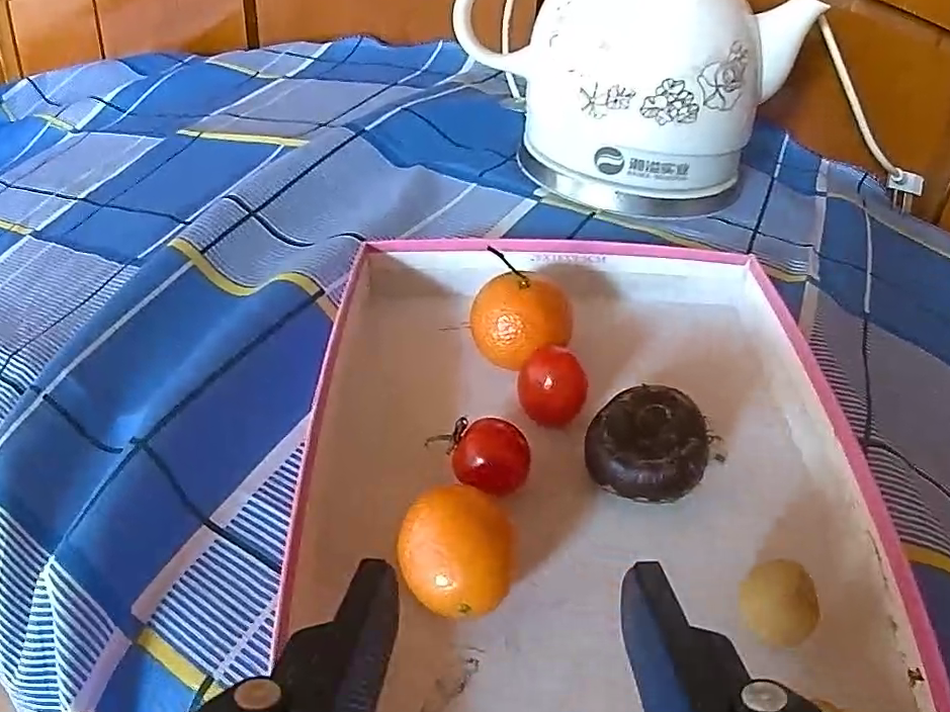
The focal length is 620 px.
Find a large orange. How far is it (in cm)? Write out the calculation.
Pixel: (452, 549)
Endpoints: (455, 484), (455, 617)
Apparent size = 617 - 484 = 133 px
Physical size ≈ 3.8 cm
Depth = focal length · physical size / apparent size = 620 · 3.8 / 133 = 17.7 cm
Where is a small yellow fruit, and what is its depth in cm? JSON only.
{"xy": [778, 604], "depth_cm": 16.4}
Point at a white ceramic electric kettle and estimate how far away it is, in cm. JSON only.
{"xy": [650, 66], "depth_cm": 29.4}
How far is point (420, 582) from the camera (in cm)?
16.6
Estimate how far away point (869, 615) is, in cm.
17.5
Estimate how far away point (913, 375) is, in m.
0.275
